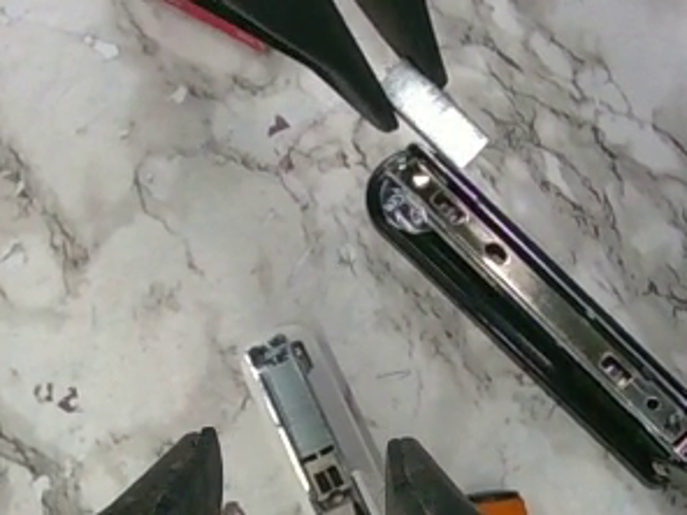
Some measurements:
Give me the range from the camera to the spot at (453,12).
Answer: 37.4 cm from the camera.
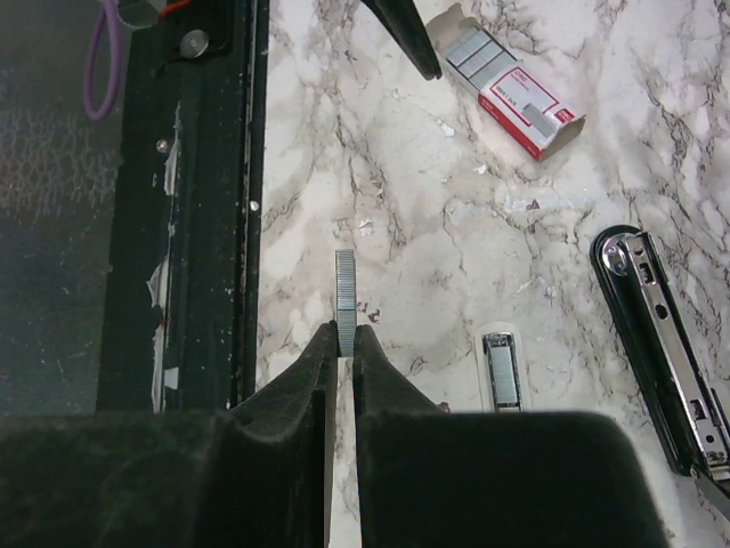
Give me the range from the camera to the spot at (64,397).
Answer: 37.4 cm from the camera.
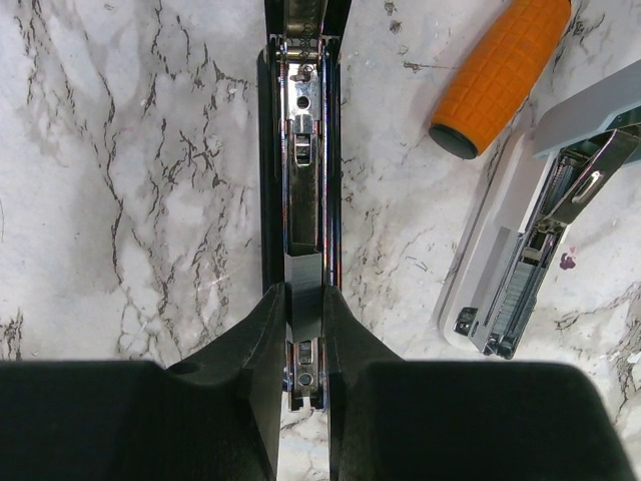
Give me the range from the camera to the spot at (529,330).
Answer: 20.2 cm from the camera.
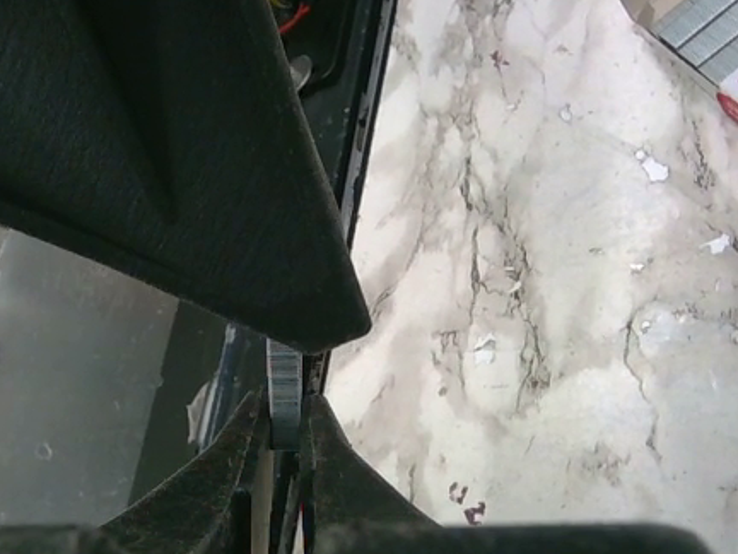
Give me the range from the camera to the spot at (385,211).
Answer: 35.9 cm from the camera.
